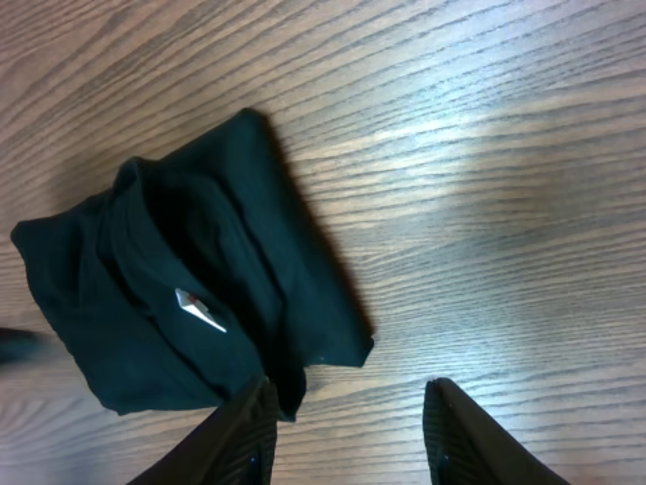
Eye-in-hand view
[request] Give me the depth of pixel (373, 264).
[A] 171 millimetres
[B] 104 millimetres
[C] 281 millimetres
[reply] C
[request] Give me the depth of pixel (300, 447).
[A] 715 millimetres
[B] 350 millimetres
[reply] B
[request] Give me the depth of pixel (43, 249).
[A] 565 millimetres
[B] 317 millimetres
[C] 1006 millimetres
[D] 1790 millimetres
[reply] B
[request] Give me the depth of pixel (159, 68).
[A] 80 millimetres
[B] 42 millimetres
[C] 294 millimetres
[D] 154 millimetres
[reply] C
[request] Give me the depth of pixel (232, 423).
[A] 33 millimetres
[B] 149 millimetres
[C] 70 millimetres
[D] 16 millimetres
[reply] C
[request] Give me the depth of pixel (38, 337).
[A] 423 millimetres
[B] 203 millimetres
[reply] A
